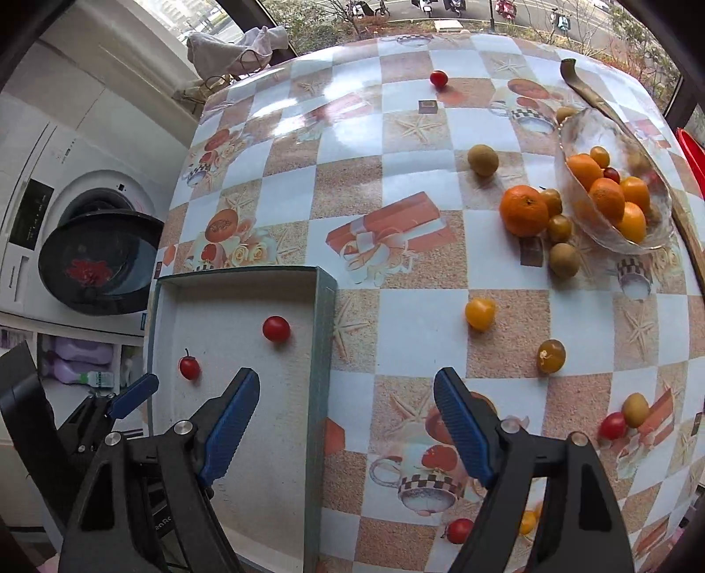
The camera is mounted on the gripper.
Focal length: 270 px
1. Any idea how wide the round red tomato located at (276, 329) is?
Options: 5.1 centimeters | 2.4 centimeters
2.4 centimeters
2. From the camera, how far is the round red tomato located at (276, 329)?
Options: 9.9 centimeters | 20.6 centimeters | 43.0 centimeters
20.6 centimeters
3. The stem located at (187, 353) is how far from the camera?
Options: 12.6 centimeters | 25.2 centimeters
25.2 centimeters
